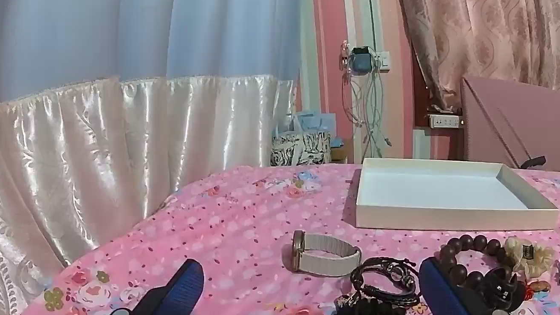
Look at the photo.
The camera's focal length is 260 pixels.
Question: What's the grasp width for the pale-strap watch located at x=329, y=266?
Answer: 70 millimetres.

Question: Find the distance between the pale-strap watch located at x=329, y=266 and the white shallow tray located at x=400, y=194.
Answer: 244 millimetres.

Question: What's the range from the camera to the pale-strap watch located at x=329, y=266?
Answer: 251 millimetres.

